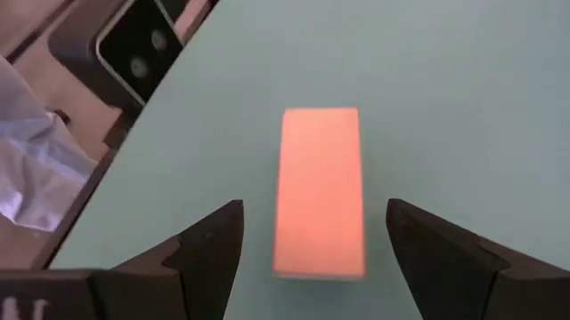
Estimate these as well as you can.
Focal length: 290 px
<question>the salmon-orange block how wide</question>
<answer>3.0 cm.</answer>
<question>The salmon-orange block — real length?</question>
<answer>6.5 cm.</answer>
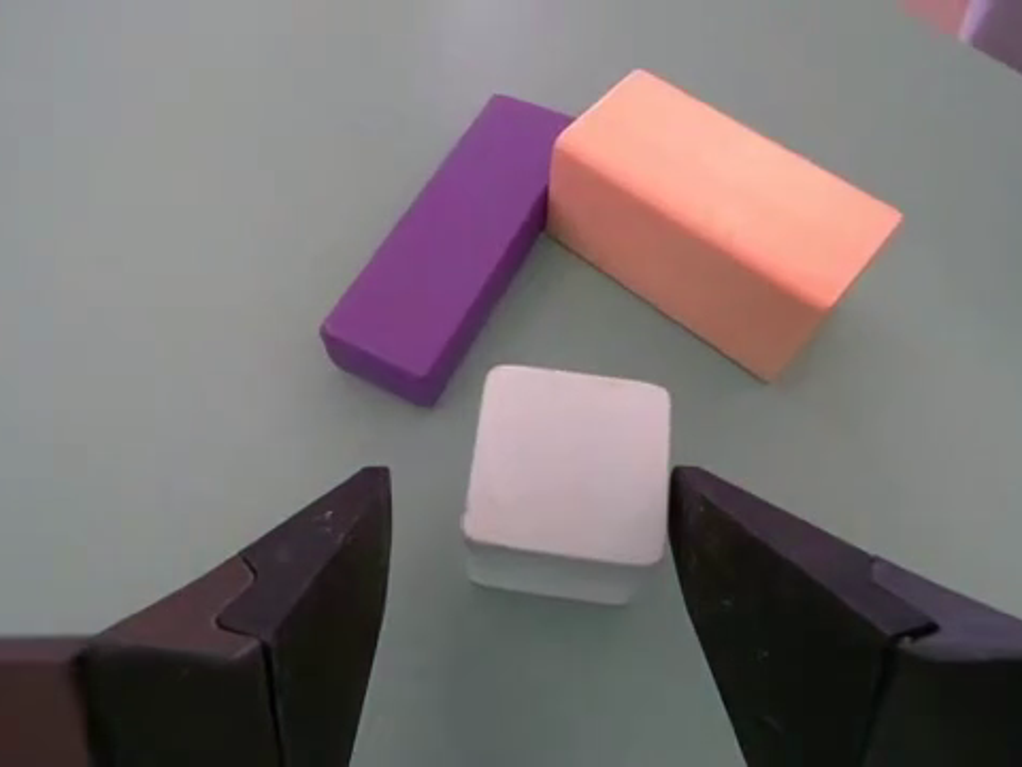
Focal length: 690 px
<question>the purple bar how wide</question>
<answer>2.6 cm.</answer>
